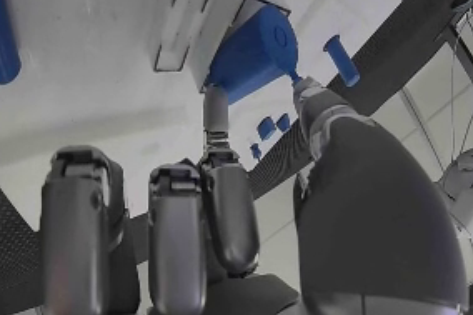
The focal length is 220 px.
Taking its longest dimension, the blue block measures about 54 millimeters.
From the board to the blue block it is 40 millimeters.
